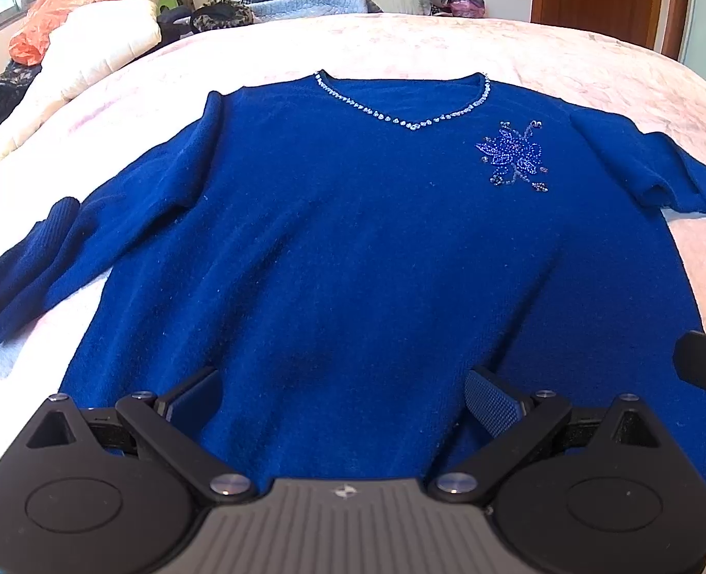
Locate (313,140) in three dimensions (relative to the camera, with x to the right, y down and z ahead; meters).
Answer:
(-0.033, -0.121, 0.302)

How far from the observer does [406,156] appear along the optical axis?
280 millimetres

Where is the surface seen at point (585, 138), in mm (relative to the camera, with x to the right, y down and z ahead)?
(214, -134, 289)

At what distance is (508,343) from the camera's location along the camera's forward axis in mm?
175

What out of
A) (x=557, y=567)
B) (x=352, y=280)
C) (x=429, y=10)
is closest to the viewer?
(x=557, y=567)

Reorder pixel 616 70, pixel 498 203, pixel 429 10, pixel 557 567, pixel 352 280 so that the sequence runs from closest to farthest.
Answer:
pixel 557 567
pixel 352 280
pixel 498 203
pixel 616 70
pixel 429 10

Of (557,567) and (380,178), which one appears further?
(380,178)

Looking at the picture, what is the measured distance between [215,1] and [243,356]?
87.9cm

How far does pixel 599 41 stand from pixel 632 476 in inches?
33.26

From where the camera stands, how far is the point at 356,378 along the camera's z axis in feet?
0.556

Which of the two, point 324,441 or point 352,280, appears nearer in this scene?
point 324,441

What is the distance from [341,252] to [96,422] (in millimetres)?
162

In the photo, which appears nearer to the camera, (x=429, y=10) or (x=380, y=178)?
(x=380, y=178)

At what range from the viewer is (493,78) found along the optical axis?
0.394m

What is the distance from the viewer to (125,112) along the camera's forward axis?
1.377 ft

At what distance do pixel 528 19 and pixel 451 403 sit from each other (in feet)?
8.435

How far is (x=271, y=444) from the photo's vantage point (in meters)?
0.152

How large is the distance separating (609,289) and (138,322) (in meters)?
0.268

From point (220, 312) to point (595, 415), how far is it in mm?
174

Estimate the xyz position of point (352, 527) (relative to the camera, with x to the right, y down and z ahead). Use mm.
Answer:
(0, 37, 51)

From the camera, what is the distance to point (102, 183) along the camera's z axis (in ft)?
1.015

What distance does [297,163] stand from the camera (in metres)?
0.282

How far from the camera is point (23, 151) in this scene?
424mm
